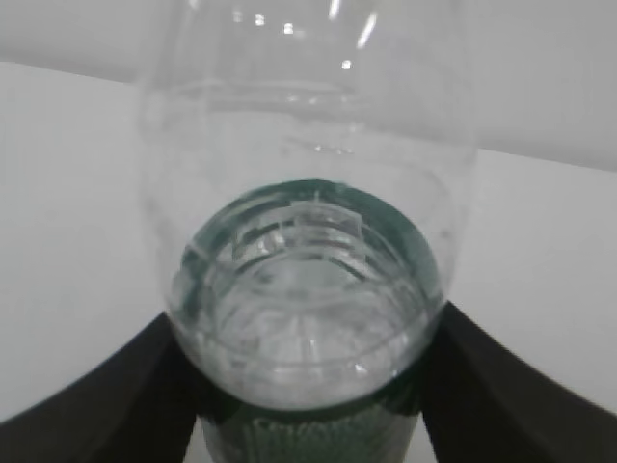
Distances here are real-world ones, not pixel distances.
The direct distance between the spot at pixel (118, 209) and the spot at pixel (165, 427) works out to 15.9 centimeters.
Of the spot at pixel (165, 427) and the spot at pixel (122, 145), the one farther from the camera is the spot at pixel (122, 145).
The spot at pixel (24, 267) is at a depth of 19.4 centimeters.
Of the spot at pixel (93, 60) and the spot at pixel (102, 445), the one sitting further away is the spot at pixel (93, 60).
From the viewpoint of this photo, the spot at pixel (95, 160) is 26.0 centimeters away.
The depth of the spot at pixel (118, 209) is 22.9 centimeters.
